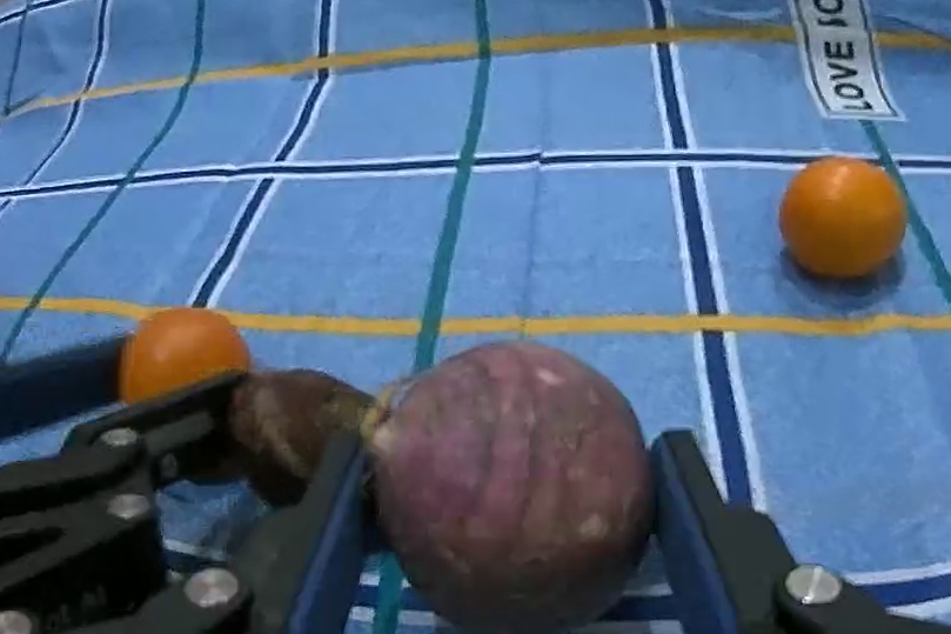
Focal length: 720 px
If someone meant to list the purple fruit seen at (x=513, y=489) and the small round orange fruit seen at (x=845, y=213) from right to left but mistakenly went left to right, which would they name first, the small round orange fruit seen at (x=845, y=213) or the purple fruit seen at (x=513, y=489)?

the purple fruit

Suppose the purple fruit seen at (x=513, y=489) and the small round orange fruit seen at (x=845, y=213) trade spots. Would the purple fruit seen at (x=513, y=489) then be the one farther left in the image?

no

